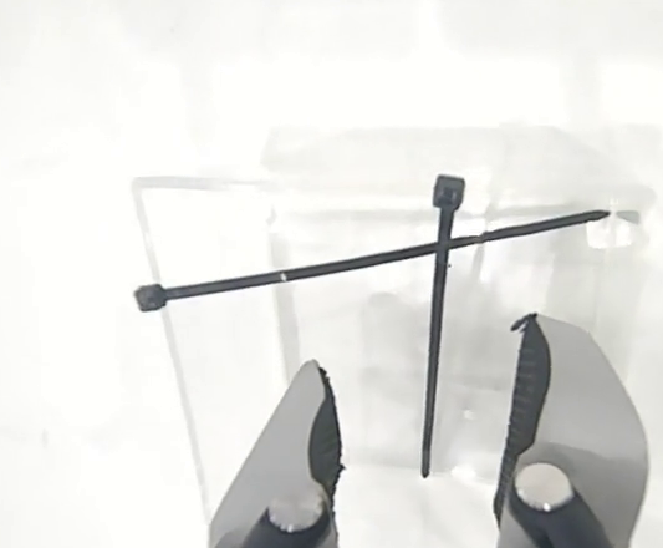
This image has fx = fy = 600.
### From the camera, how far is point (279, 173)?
0.152 metres or so.

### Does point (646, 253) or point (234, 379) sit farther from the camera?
It would be point (234, 379).

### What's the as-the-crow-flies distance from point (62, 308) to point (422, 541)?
I'd say 0.136 metres.

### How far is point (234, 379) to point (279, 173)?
Best guess: 0.064 metres.

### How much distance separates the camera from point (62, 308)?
The camera is 0.193 metres from point (62, 308).

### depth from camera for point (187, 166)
Its depth is about 0.161 metres.

